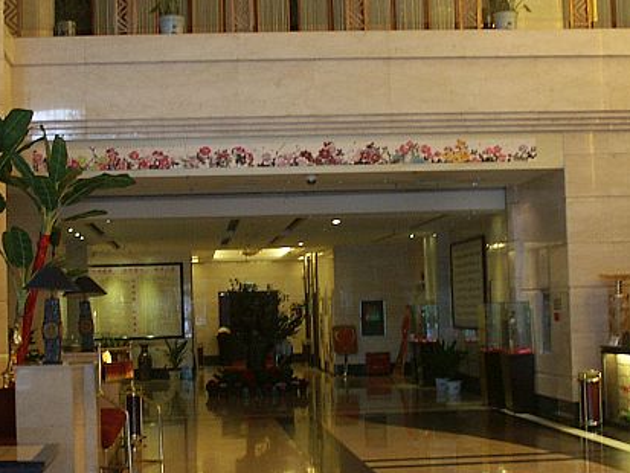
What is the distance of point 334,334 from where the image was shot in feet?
82.4

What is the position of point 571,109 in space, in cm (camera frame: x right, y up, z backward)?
(300, 150, -1486)

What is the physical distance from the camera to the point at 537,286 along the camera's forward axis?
16.2m

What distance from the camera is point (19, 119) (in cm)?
1180

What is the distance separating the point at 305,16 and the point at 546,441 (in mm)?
5562

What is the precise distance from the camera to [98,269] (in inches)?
1058

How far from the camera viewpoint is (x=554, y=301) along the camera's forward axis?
15.7 m

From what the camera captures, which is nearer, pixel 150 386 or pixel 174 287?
pixel 150 386

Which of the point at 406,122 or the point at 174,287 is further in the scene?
the point at 174,287

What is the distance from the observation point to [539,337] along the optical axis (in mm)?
16296

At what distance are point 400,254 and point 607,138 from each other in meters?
10.8

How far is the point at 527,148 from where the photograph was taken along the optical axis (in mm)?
15026

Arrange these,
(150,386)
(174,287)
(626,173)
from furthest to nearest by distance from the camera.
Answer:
(174,287) → (150,386) → (626,173)

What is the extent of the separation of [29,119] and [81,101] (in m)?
2.20

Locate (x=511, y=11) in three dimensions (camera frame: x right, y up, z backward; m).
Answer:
(2.32, 2.67, -14.93)

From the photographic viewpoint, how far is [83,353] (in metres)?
11.3

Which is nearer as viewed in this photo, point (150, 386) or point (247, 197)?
point (247, 197)

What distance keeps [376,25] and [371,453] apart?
5293mm

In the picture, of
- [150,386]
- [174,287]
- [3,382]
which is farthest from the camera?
[174,287]

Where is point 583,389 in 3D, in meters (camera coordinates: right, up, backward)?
(3.04, -1.74, -14.43)

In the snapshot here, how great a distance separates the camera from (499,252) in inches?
684

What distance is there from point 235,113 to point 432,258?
29.8ft

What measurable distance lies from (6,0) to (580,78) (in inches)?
267
